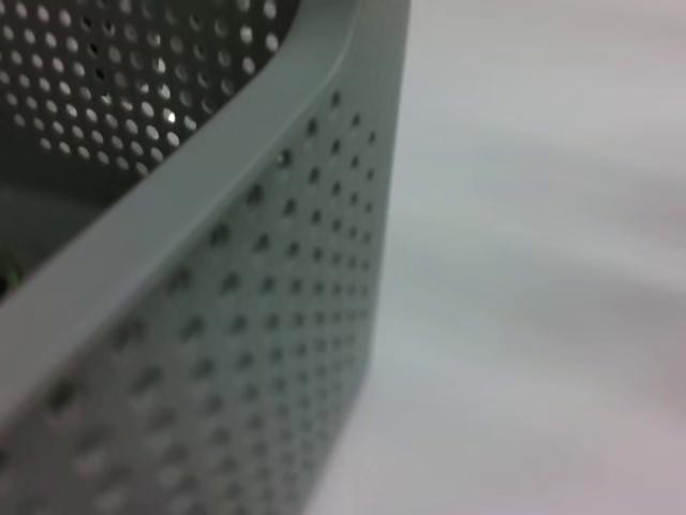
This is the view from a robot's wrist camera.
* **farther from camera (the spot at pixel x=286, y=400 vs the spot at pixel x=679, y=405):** the spot at pixel x=679, y=405
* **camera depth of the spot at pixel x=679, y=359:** 25cm
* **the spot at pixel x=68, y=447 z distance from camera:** 8cm
